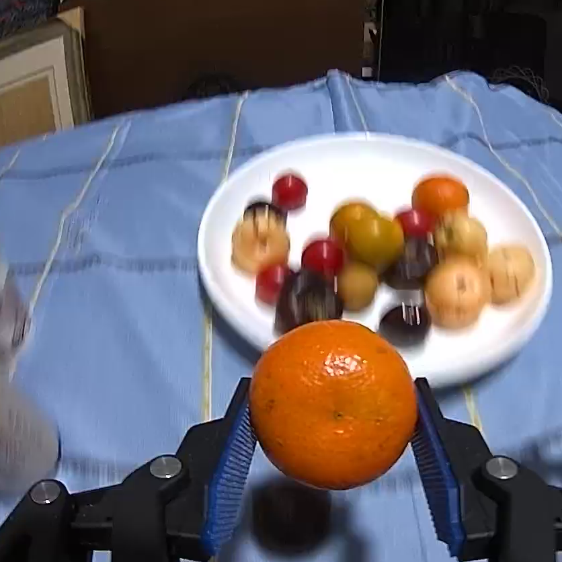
required jaw opening for the dark fruit at (x=407, y=325) (millimeters) ... 30
depth of the white plate at (x=370, y=167) (millimeters) ... 369
measured depth of the dark fruit at (x=407, y=325) (millimeters) ... 238
